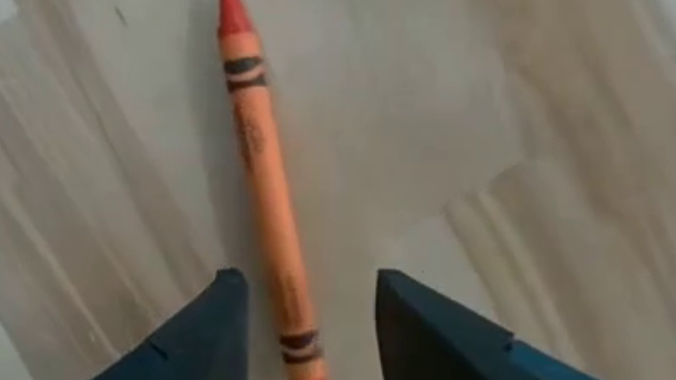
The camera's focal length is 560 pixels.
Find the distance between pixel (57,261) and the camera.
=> I'd say 125 mm.
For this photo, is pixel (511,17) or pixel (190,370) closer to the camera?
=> It's pixel (190,370).
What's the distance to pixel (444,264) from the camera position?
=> Estimated at 128 mm.
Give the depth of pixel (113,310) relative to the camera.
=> Roughly 126 mm.
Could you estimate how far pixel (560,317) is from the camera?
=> Roughly 129 mm.
